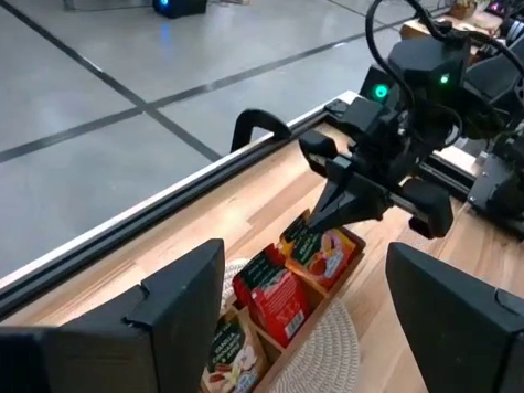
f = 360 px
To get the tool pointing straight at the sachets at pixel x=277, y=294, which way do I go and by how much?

1.4 centimetres to the left; 14.6 centimetres down

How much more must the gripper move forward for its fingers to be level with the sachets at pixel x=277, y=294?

19.0 centimetres

